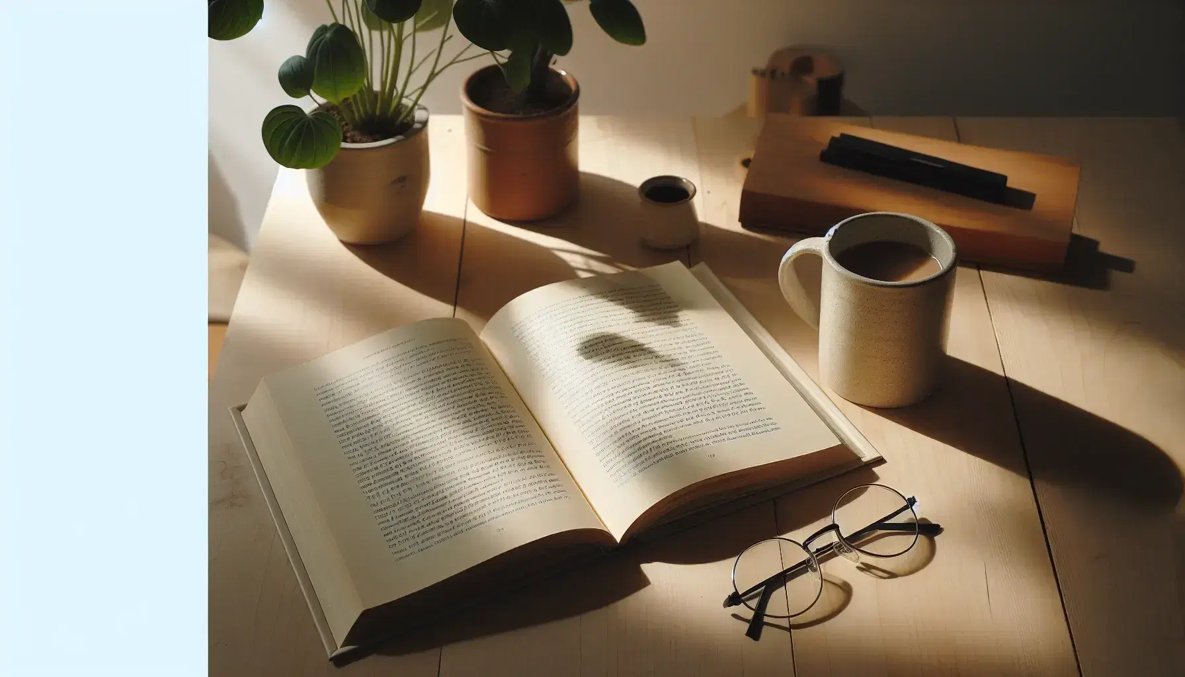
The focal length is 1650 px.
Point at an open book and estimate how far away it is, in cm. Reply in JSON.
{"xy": [526, 439], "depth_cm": 85.2}
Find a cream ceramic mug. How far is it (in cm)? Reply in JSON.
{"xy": [877, 311], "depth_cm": 84.9}
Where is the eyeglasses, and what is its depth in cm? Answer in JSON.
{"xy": [803, 576], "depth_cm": 80.4}
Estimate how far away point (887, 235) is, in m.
0.884
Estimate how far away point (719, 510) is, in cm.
83.7
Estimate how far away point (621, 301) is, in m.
0.948
